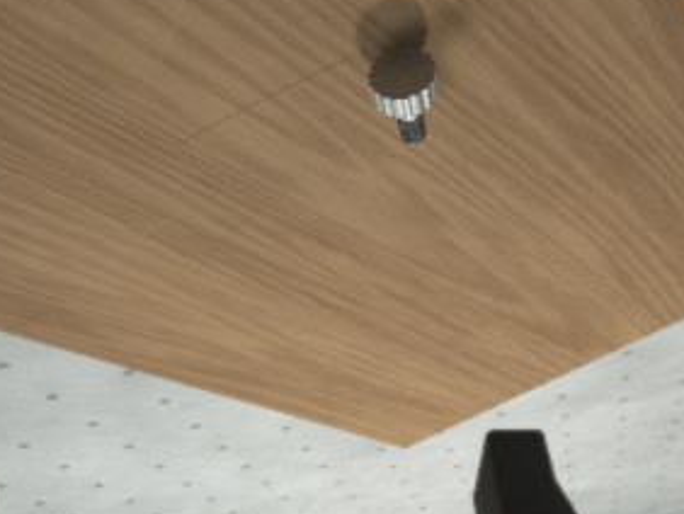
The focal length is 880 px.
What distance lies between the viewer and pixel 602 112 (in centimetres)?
29.8

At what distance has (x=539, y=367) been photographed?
1.542 ft

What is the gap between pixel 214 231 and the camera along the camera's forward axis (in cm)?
30.6

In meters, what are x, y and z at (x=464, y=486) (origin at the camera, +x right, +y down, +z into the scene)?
(0.089, 0.167, 0.634)

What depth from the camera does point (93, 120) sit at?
0.820 ft

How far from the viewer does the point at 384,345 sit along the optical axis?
16.08 inches

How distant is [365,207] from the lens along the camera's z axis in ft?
1.029

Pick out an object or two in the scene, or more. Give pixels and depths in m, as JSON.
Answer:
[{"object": "bolt", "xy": [406, 88], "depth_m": 0.245}]

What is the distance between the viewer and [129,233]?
0.297 meters

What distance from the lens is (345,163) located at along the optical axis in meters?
0.291

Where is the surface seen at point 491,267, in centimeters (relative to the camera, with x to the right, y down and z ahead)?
(6.2, 0.5, 36.9)
